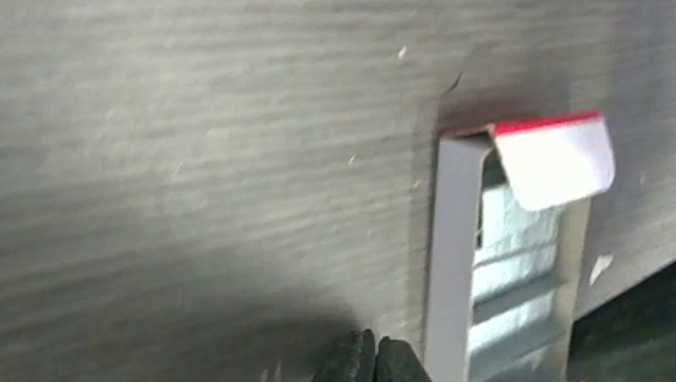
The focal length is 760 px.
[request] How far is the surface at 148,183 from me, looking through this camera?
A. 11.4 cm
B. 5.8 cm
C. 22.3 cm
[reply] A.
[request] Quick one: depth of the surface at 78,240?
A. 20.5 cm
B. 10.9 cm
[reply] B.
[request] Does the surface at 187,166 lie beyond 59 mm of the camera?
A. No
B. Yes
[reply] B.
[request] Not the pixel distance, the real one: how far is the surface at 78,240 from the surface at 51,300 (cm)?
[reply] 0.9 cm.
